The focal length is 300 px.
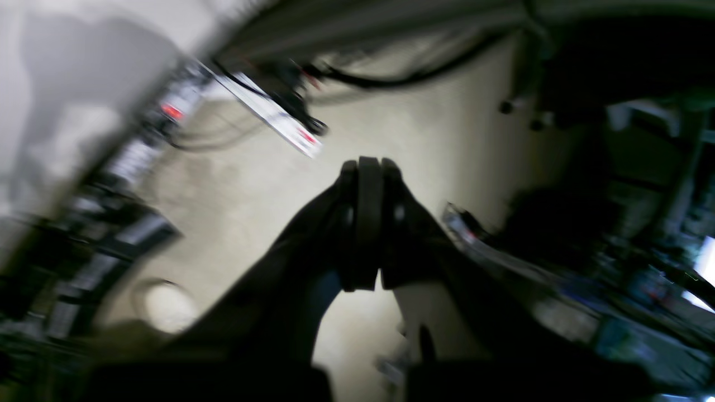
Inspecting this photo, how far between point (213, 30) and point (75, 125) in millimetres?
85

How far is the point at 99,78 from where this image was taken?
0.482ft

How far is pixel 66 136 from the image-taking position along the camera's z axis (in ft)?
0.479

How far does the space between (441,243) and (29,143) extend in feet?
0.624

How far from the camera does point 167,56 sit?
161 millimetres

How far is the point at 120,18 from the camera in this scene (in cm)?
14.5

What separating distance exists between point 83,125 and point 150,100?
0.115 feet

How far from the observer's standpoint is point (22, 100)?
13.3 centimetres

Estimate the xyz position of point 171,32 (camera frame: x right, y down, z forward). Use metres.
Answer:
(-0.101, -0.091, 0.159)

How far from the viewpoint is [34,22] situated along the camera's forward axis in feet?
0.422

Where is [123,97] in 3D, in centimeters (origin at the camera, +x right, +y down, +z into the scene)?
(-12.4, -5.5, 15.5)

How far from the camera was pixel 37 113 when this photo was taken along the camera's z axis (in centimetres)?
13.7

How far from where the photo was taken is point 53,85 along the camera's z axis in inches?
5.43

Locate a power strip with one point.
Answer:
(273, 114)
